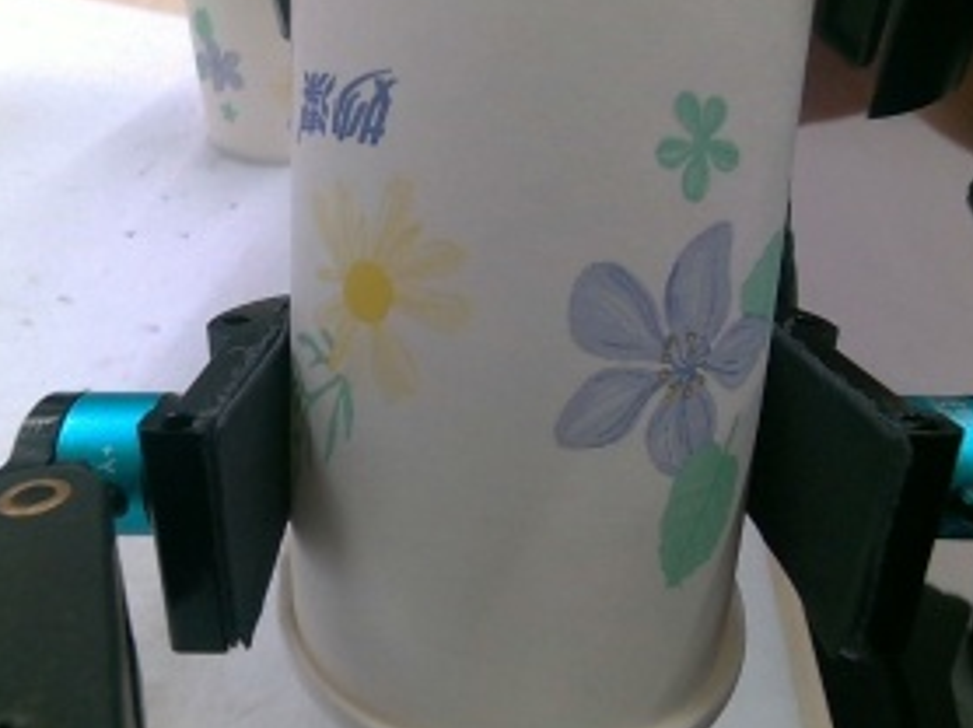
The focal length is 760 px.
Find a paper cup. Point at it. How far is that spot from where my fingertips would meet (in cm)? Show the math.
Where the fingertips would meet: at (509, 393), depth ~ 11.4 cm
Paper cup: at (551, 68), depth ~ 6.4 cm
Forward = object depth - fingertip depth = 6.4 - 11.4 = -5.0 cm
Right of the fingertips ~ -0.1 cm
Down from the fingertips ~ -3.1 cm
Total distance = sqrt(forward**2 + right**2 + down**2) = sqrt((-5.0)**2 + (-0.1)**2 + (-3.1)**2) = 5.9 cm
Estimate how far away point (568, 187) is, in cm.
6.7
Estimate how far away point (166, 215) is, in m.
0.294
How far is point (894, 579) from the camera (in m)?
0.067
